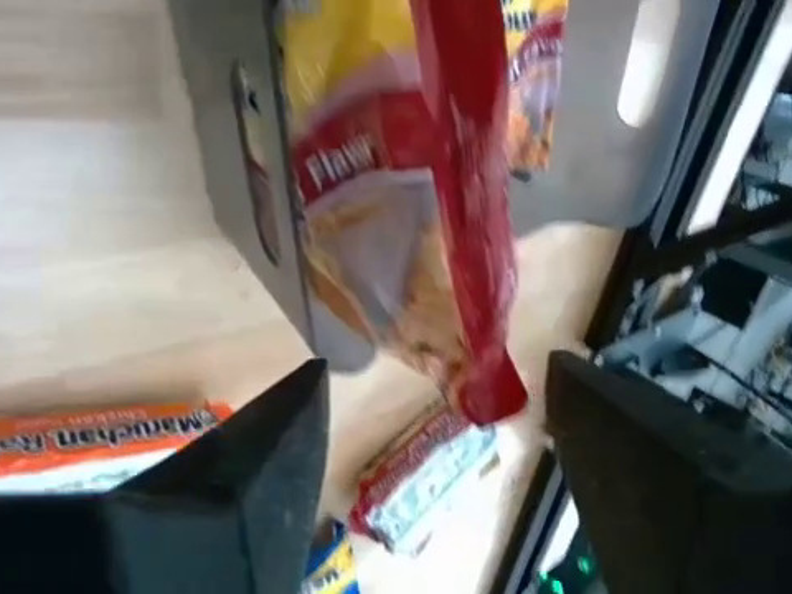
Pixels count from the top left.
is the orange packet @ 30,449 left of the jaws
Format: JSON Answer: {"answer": true}
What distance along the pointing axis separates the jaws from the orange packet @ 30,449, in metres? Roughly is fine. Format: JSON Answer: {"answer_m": 0.06}
